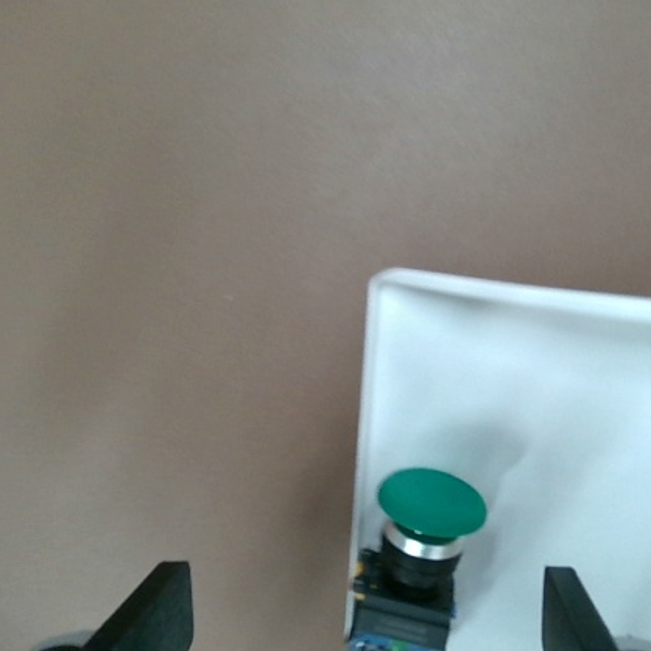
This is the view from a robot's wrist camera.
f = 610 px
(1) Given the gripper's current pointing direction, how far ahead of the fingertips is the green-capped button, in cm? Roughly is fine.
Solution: 4 cm or so.
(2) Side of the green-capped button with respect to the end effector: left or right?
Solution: That's right.
